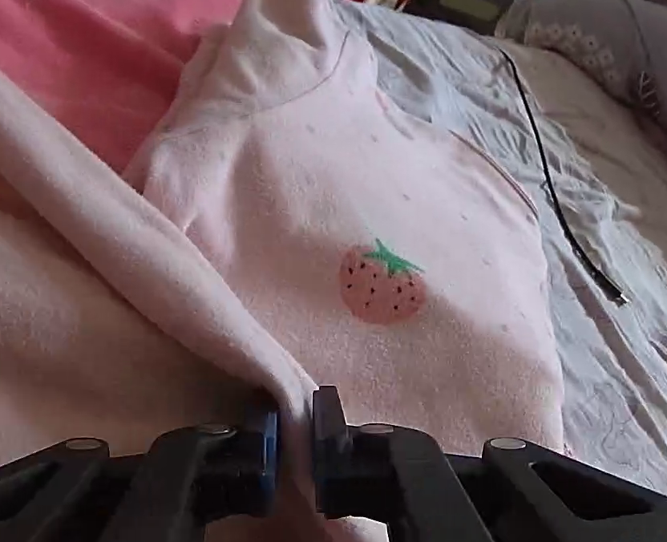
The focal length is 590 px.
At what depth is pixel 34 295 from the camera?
12.2 centimetres

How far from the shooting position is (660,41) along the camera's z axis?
0.67 m

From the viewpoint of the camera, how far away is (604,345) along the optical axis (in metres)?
0.34

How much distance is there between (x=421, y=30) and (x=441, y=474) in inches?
19.98

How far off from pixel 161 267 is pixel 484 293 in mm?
148

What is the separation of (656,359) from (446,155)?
0.20 metres

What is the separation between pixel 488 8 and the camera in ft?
5.51

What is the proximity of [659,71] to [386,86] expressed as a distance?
0.51 metres

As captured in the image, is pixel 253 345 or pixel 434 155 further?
pixel 434 155

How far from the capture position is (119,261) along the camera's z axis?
0.418 ft

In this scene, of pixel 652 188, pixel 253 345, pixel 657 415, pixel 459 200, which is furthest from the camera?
pixel 652 188

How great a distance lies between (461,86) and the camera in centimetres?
46.7

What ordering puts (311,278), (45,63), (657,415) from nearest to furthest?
(311,278)
(45,63)
(657,415)

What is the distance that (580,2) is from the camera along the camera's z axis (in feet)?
2.38

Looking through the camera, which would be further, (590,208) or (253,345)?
(590,208)

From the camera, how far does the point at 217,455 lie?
9.0 centimetres

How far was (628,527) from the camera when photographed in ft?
0.21

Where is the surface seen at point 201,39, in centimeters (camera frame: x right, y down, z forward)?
(-6.7, -12.0, 29.0)

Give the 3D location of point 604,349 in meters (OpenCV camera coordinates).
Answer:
(0.162, 0.047, 0.332)

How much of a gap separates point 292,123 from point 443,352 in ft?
0.34

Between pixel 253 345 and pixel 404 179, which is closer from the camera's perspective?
pixel 253 345

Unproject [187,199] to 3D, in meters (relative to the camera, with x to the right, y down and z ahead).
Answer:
(-0.045, -0.022, 0.184)

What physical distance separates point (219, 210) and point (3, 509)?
0.14m
